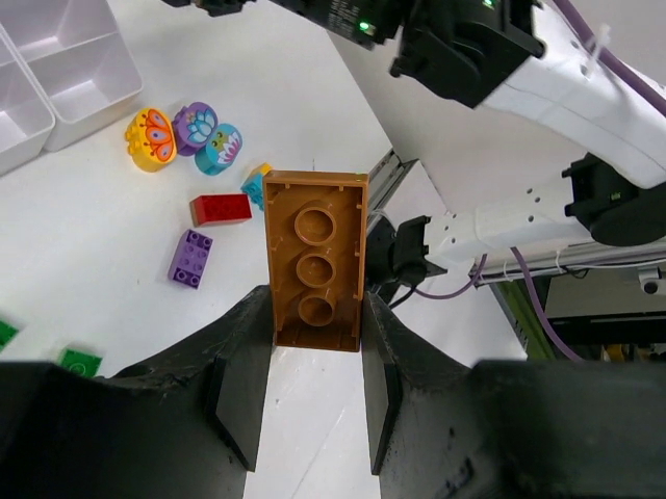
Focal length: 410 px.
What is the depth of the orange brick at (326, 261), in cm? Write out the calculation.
Physical span ≈ 3.2 cm
Edge pixels: (267, 259), (363, 263)
Span in the image = √((363 - 267)² + (263 - 259)²) = 96 px
Depth = focal length × physical span / span in the image = 410 × 3.2 / 96 = 13.7 cm
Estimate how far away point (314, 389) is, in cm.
56.1
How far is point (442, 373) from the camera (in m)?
0.074
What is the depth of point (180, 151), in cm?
48.0
